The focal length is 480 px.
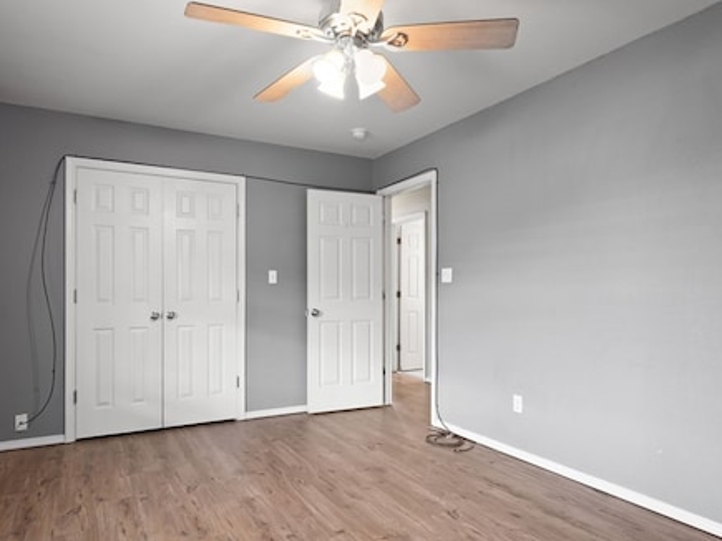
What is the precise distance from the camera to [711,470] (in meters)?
2.34

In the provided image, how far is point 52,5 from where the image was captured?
2309 mm

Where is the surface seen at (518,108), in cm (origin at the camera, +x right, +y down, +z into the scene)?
(109, -112, 344)

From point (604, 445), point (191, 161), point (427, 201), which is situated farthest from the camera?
point (427, 201)

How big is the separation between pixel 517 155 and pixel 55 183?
3.38 metres

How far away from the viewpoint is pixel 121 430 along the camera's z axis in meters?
3.70

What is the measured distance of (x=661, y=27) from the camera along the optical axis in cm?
261

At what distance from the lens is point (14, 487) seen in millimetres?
2688

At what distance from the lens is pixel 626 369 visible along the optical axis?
8.90 feet

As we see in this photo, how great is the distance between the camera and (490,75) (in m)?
3.12

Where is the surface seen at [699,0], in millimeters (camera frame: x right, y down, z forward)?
(1589, -1266, 2385)

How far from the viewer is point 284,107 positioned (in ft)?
11.8

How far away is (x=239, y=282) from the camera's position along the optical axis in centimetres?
424

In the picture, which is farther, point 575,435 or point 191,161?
point 191,161

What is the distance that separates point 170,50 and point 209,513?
8.30 ft

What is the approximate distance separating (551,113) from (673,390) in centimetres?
180

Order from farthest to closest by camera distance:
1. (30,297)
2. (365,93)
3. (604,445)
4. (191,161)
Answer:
(191,161) > (30,297) > (604,445) > (365,93)

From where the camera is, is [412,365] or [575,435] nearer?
[575,435]

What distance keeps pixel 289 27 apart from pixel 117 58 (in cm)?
143

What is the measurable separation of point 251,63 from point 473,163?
1813 mm

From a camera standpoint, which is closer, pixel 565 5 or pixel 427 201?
pixel 565 5

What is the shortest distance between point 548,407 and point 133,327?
3.12 m

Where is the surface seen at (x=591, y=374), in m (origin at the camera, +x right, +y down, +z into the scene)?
(1.36, 0.62, 2.89)
